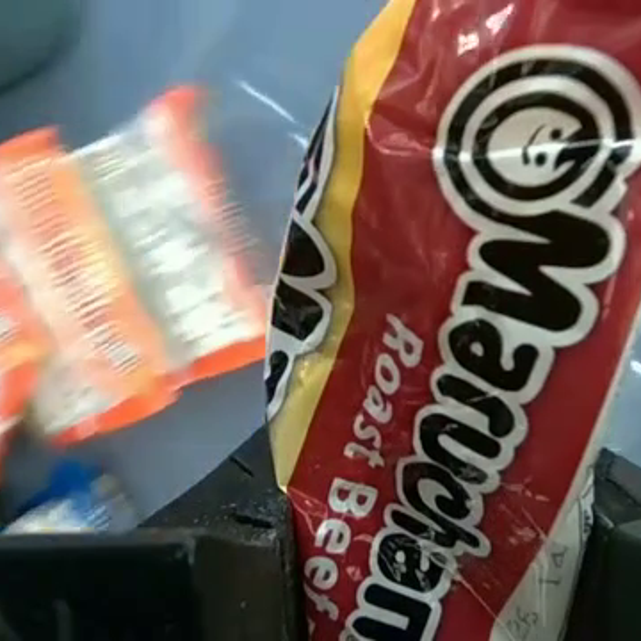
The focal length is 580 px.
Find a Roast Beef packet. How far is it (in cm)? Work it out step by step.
Location: (481, 303)
Edge pixels: (280, 274), (629, 346)
Size in pixels = sqrt((629 - 280)^2 + (346 - 274)^2) = 356 px
Physical size: about 4.1 cm
Depth = focal length * physical size / size in pixels = 580 * 4.1 / 356 = 6.7 cm
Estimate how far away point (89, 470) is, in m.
0.318
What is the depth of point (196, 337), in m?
0.283
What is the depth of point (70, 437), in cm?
28.4
